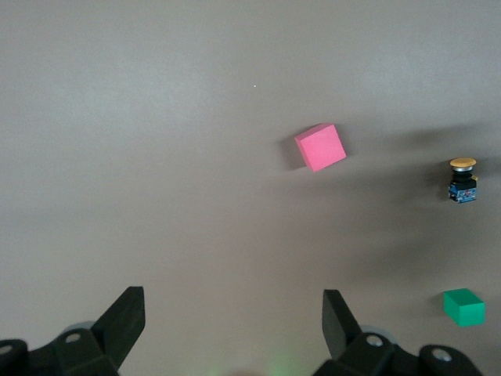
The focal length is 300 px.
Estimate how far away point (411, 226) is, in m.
0.597
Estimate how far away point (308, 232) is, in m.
0.595
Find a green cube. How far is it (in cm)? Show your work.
Location: (463, 305)
Opposite edges: (464, 288), (464, 326)
Apparent size = 326 - 288 = 38 px
Physical size ≈ 7.4 cm
Depth = focal length · physical size / apparent size = 300 · 7.4 / 38 = 58.4 cm
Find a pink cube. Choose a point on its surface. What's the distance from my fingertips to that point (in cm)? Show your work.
Where the fingertips would meet: at (233, 306), depth ≈ 16.4 cm
Pink cube: at (318, 144), depth ≈ 49.4 cm
Ahead = object depth - fingertip depth = 49.4 - 16.4 = 33.0 cm
Right of the fingertips ≈ 11.8 cm
Down from the fingertips ≈ -13.8 cm
Straight-line distance = √(ahead² + right² + down²) = √(33.0² + 11.8² + (-13.8)²) = 37.7 cm
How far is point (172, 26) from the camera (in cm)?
49.6
